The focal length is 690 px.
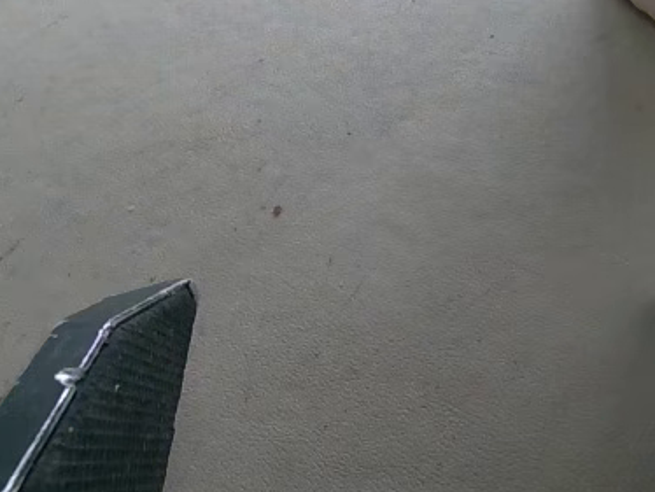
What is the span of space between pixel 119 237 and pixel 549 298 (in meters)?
0.071

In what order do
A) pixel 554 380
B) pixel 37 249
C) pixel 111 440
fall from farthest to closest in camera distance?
pixel 37 249, pixel 554 380, pixel 111 440

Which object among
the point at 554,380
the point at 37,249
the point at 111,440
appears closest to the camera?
the point at 111,440

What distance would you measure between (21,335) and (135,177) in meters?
0.034

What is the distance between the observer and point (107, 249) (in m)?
0.119

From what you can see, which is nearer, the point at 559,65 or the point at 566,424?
the point at 566,424

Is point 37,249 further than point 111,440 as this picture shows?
Yes

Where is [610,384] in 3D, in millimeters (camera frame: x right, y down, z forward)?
(39, 19, 95)

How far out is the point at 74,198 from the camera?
0.128 meters

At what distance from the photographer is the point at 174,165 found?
0.130m

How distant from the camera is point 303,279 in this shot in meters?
0.112

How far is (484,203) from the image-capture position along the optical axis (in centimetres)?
11.4

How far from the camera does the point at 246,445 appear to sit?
98 mm

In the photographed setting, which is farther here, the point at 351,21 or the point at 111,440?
the point at 351,21

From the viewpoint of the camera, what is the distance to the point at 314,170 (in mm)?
126

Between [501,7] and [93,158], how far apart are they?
8.8 centimetres

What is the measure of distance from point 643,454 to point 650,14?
0.087 m

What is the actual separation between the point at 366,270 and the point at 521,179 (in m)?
0.031

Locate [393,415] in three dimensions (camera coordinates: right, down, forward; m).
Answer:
(0.009, 0.023, 0.096)

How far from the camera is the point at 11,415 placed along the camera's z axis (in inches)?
2.60

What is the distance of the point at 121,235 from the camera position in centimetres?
12.0

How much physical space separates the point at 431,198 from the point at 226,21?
72 mm

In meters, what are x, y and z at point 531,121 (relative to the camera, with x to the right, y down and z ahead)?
(0.037, -0.022, 0.122)
